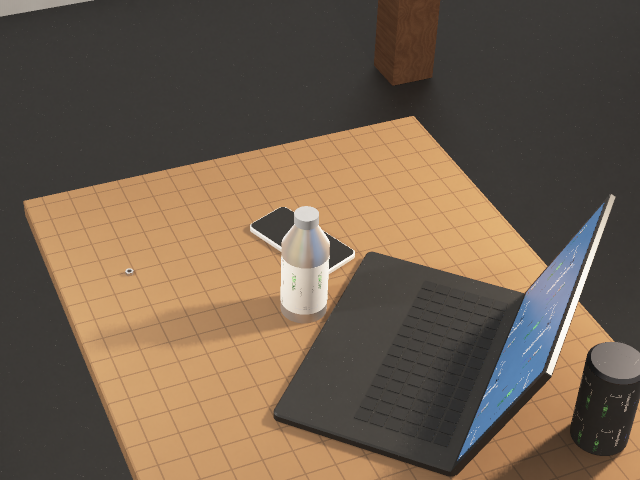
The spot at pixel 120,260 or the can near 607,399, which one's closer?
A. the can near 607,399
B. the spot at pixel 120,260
A
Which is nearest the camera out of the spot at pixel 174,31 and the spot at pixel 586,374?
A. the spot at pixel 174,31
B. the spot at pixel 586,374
B
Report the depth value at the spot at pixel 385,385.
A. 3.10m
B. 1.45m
B
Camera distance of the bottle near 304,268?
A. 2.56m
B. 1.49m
B
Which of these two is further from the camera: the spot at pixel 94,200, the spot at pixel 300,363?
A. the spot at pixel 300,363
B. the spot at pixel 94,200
B
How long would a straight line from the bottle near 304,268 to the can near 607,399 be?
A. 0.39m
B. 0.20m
A
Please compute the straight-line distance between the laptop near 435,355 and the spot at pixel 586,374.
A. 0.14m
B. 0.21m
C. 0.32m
B
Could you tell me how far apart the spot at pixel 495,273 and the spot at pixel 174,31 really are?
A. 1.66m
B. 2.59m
B
